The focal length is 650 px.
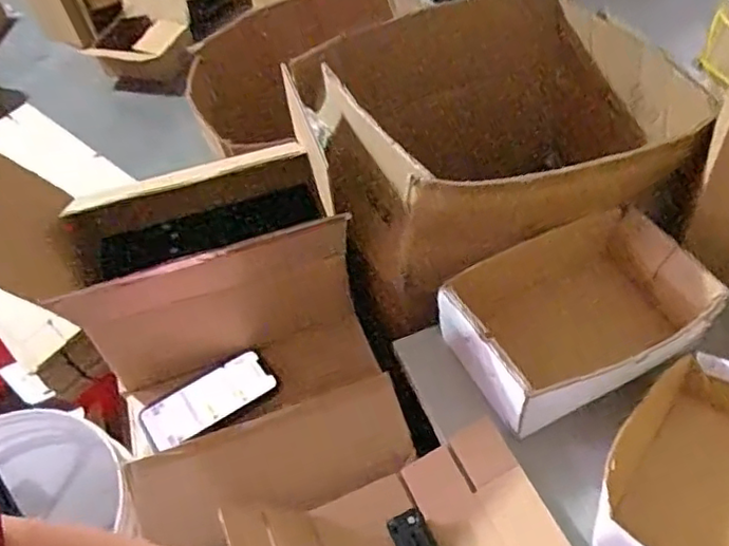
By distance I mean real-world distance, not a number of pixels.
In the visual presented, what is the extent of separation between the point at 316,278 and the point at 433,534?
1.037 feet

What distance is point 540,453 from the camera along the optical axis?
2.175ft

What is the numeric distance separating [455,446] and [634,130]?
26.85 inches

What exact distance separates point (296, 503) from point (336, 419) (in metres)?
0.108

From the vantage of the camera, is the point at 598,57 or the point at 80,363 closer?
the point at 598,57

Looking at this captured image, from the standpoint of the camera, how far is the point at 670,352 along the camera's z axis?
647 mm

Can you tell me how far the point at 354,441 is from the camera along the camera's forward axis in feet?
2.423

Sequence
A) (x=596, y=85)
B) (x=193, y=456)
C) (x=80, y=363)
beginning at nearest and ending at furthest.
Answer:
(x=193, y=456), (x=596, y=85), (x=80, y=363)

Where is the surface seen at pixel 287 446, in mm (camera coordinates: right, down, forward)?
(-86, 196, 733)

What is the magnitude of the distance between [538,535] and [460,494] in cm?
8.4

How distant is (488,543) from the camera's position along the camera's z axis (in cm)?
60.6

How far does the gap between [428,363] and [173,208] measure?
0.403 meters

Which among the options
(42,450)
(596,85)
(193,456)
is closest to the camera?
(193,456)

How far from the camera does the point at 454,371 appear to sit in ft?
2.452

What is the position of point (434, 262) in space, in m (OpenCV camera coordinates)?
(0.084, -0.012, 0.779)

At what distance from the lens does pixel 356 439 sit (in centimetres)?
73.9

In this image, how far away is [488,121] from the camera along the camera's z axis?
110.0 centimetres

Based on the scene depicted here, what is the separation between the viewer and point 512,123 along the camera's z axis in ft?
3.597

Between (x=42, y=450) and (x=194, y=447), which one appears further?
(x=42, y=450)

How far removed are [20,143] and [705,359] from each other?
4.715 feet

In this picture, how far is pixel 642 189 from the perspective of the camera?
0.732 m

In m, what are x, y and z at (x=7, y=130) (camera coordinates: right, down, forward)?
(-0.778, -0.310, 1.492)

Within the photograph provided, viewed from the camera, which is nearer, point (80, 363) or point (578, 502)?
point (578, 502)
